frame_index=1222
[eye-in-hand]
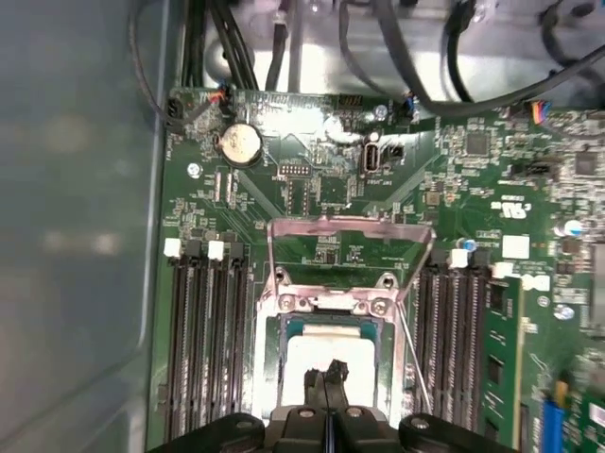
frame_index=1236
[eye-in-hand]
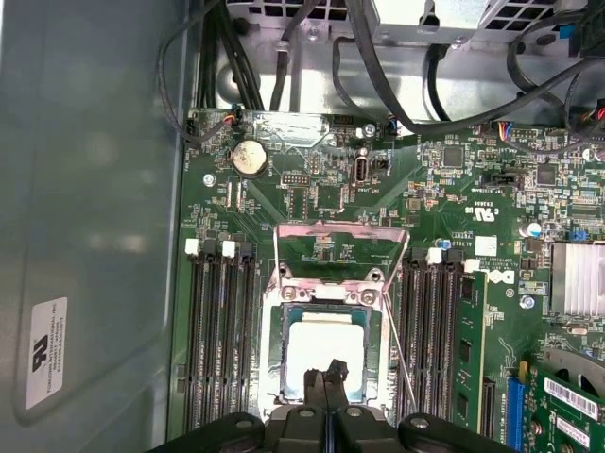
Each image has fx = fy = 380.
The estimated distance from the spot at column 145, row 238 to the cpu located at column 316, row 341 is 109 millimetres.
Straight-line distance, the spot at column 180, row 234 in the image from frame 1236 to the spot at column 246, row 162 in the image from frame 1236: 58 millimetres.
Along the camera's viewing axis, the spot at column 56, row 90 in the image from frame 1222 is 112 millimetres out.
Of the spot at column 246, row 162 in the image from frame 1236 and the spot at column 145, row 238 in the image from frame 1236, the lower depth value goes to the spot at column 145, row 238 in the image from frame 1236.
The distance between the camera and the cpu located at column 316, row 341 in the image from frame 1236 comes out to 216 millimetres.
